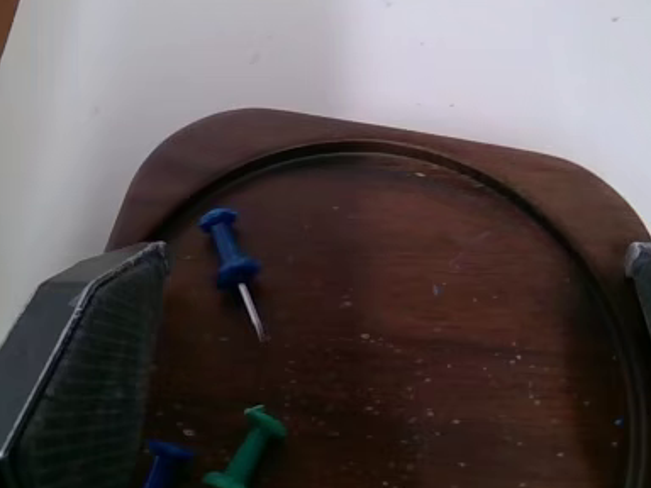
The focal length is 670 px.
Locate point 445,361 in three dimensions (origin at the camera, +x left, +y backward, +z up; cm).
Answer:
(-1.9, -11.1, -1.9)

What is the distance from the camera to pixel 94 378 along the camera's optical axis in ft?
0.240

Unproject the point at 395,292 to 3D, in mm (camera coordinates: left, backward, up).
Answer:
(-12, -115, -8)

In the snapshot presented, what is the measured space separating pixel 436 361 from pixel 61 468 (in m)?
0.064

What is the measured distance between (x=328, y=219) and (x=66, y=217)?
0.051 m

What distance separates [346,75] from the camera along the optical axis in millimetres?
146

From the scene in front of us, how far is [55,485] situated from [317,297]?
0.058 m

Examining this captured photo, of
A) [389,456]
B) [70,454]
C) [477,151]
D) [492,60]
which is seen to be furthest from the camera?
[492,60]

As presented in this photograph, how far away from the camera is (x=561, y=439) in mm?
107

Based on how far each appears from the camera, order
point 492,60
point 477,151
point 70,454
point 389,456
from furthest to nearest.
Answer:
1. point 492,60
2. point 477,151
3. point 389,456
4. point 70,454

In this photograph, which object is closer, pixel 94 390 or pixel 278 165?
pixel 94 390

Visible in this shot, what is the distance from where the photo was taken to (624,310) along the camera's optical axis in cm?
11.5

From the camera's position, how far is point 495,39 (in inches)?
5.95

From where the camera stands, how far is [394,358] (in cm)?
11.1

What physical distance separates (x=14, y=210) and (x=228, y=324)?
0.050 metres

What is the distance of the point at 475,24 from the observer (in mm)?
153

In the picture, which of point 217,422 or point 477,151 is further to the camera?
point 477,151

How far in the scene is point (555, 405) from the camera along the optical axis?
0.357ft

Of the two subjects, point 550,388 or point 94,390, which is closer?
point 94,390

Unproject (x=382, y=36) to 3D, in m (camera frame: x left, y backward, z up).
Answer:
(-0.013, -0.151, 0.047)

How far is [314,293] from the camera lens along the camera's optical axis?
0.376 ft

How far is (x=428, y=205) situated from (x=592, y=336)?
0.115ft

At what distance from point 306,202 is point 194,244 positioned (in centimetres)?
2.1
